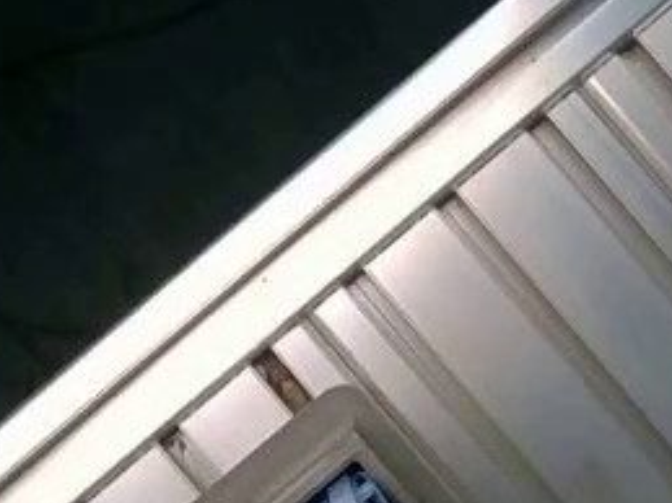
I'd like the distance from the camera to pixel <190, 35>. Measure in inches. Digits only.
46.3
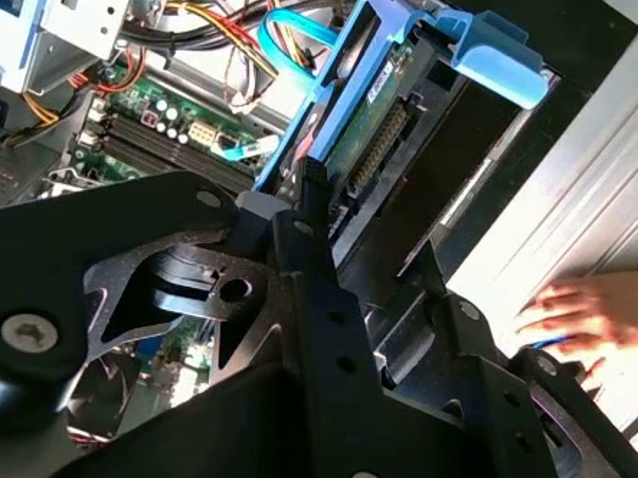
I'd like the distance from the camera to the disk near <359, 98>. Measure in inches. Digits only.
6.3
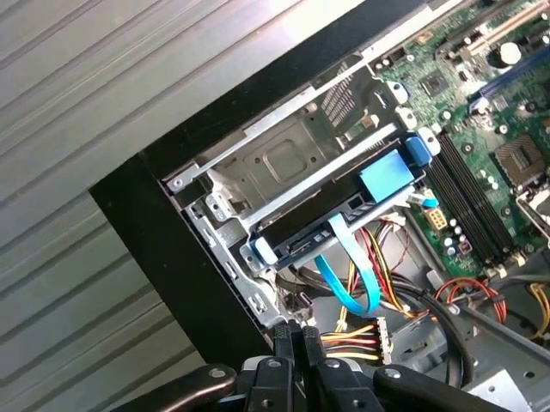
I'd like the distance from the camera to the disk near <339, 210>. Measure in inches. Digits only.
7.9
